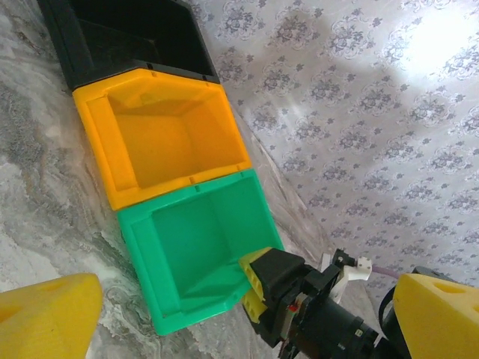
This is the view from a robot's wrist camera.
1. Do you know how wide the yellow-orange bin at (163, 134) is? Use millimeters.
Approx. 120 mm.
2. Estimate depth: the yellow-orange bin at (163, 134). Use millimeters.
Approx. 390 mm.
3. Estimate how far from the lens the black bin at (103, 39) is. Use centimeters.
Approx. 36.4 cm.
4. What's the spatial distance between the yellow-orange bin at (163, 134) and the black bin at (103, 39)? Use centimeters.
Approx. 13.7 cm.
